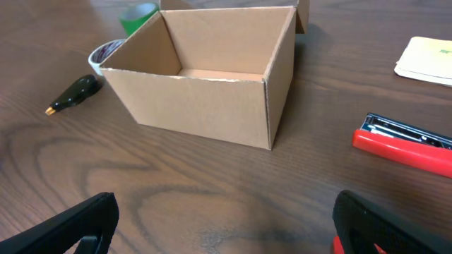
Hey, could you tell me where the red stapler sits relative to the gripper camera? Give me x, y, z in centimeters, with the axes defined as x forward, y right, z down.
[21.3, 16.4, 1.4]
